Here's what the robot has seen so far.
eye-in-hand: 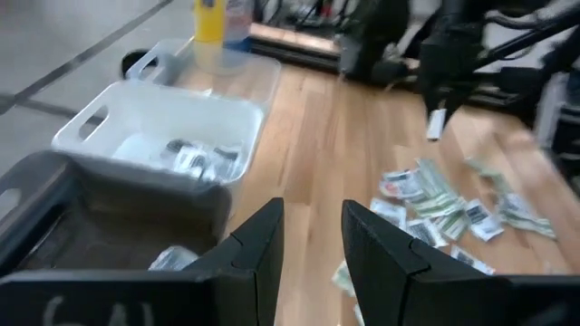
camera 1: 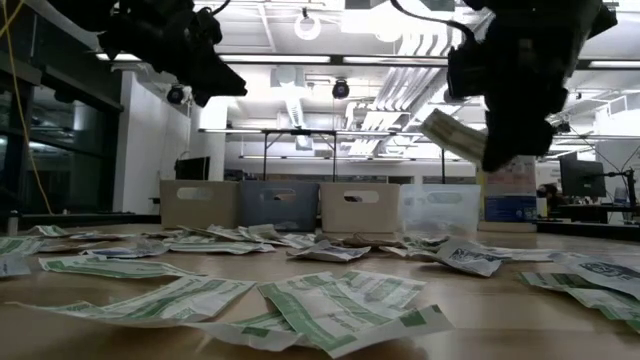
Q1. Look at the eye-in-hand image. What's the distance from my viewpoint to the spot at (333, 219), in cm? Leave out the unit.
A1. 37.5

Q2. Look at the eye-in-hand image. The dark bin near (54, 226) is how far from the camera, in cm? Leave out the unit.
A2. 30.2

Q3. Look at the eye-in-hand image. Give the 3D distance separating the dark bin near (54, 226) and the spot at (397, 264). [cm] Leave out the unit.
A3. 36.1

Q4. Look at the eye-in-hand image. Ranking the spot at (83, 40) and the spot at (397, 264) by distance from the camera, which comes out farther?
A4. spot at (83, 40)

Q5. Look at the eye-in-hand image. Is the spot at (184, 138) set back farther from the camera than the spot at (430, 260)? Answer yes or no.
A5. Yes.

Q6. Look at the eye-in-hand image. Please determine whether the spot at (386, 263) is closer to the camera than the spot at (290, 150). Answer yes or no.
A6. Yes.

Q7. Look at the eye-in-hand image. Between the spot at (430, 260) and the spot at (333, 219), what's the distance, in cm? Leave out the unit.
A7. 31.6

